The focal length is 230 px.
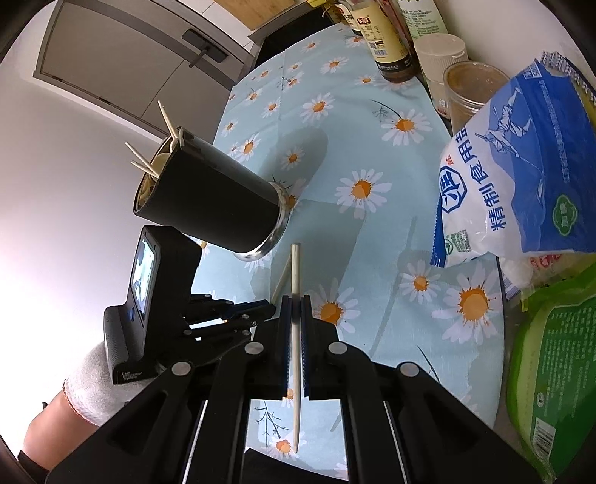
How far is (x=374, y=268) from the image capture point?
208 mm

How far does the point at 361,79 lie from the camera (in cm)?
29.1

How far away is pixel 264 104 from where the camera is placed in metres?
0.442

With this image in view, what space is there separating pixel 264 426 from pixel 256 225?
25.0cm

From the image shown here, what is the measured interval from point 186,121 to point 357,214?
5.094 feet

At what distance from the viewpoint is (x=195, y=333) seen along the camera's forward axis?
0.545ft

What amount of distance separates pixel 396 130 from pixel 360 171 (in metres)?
0.070

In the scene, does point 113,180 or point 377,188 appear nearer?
point 377,188

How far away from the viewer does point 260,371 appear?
0.069 metres

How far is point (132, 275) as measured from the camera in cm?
15.7

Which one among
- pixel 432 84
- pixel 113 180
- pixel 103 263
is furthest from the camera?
pixel 113 180

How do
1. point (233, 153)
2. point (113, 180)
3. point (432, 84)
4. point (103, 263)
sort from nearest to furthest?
point (432, 84) → point (233, 153) → point (103, 263) → point (113, 180)

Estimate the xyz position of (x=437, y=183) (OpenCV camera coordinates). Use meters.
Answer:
(0.135, -0.057, 0.190)

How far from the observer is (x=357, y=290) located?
0.211 meters

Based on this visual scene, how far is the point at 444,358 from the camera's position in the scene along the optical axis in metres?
0.144

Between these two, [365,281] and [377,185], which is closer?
[365,281]

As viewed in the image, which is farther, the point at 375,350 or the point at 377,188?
the point at 377,188

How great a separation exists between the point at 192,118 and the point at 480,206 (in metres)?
1.629

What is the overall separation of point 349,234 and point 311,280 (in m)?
0.063

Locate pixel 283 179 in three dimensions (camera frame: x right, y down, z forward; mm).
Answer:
(-20, -88, 320)

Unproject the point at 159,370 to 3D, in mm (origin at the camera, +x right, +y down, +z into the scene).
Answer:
(-98, 92, 125)

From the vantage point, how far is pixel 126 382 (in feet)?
0.350

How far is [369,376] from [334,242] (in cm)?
18.7
